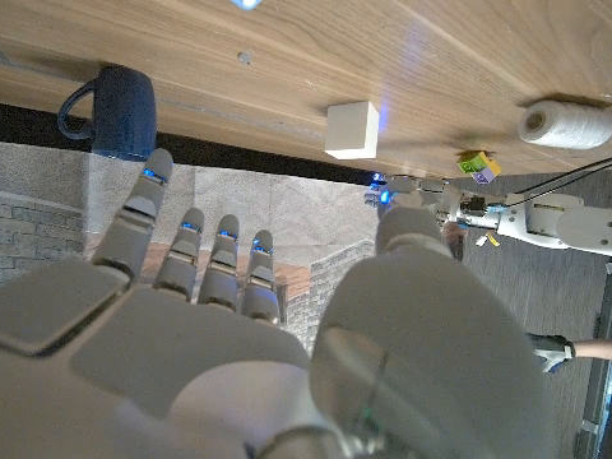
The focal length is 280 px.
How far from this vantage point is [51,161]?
0.530 metres

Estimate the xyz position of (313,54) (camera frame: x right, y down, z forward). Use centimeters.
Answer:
(0.5, -17.8, 31.9)

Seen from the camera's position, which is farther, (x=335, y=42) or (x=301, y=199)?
(x=301, y=199)

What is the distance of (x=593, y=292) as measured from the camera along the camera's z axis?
7.041ft

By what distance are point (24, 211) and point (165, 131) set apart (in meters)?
0.330

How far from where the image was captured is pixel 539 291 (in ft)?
6.220

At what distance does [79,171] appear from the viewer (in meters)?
0.554

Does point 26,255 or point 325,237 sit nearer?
point 26,255

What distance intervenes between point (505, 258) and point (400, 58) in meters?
1.779

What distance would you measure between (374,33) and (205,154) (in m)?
0.568

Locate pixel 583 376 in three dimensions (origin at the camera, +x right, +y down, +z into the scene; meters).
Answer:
(1.789, 0.895, 2.080)

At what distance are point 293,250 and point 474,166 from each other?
50.2 cm

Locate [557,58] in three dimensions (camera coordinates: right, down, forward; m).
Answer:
(0.249, -0.159, 0.323)

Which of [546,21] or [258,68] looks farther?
[258,68]

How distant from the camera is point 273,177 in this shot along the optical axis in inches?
32.68

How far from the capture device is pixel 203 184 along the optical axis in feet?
2.323

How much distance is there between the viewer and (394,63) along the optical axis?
33.3 cm

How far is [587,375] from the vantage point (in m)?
2.092

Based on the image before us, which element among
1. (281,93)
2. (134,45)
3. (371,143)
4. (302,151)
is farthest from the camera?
(302,151)

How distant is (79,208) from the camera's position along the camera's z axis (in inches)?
22.03

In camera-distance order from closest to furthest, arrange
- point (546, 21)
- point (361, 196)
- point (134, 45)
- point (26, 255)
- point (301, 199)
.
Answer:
point (546, 21) → point (134, 45) → point (26, 255) → point (301, 199) → point (361, 196)

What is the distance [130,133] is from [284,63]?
217 mm

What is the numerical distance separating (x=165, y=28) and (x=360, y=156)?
321 millimetres
